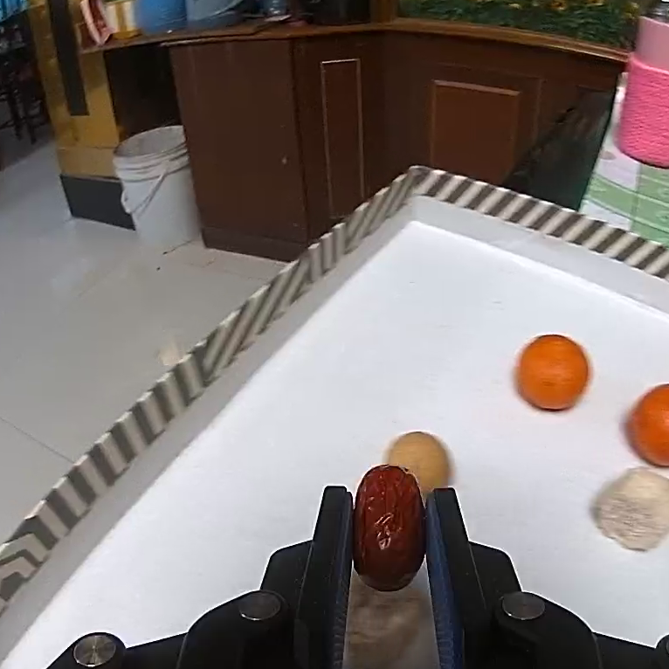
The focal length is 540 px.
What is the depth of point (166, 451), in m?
0.179
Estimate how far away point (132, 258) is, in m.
1.687
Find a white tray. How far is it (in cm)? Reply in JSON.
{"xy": [399, 325], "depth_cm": 24.6}
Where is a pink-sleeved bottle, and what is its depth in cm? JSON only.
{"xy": [665, 85], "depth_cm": 38.9}
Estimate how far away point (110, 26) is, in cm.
128.0
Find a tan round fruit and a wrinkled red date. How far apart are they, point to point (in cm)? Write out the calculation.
Tan round fruit: pixel (418, 451), depth: about 17.3 cm
Wrinkled red date: pixel (389, 538), depth: about 11.0 cm
Gap across the image: about 1.4 cm
Depth gap = 17.3 - 11.0 = 6.3 cm
Straight-line distance = sqrt(gap across the image^2 + depth gap^2) = sqrt(1.4^2 + 6.3^2) = 6.5 cm
